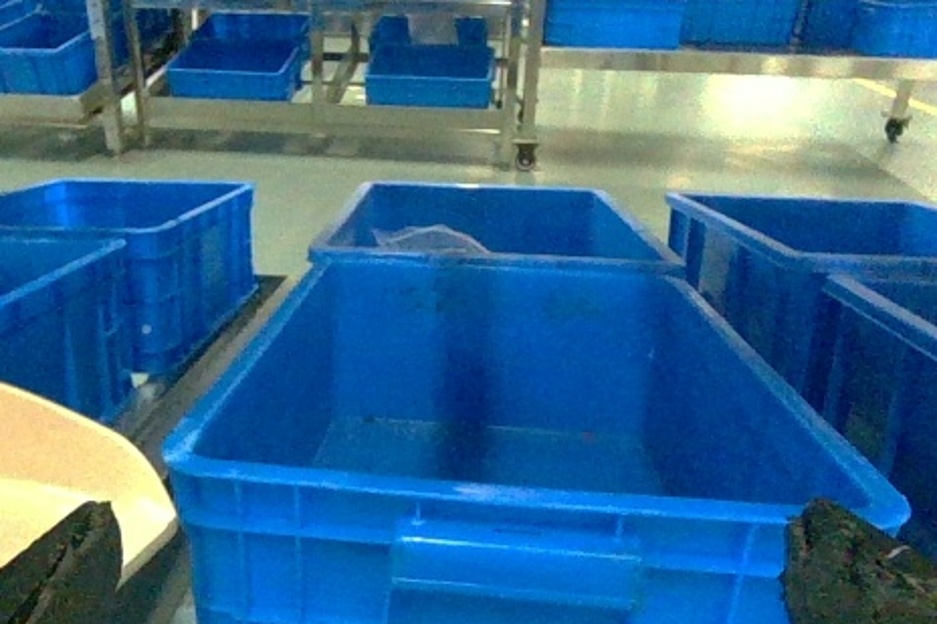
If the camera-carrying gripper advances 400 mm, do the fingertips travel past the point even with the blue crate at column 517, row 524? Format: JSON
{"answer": true}
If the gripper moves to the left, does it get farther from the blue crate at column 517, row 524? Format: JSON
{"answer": true}
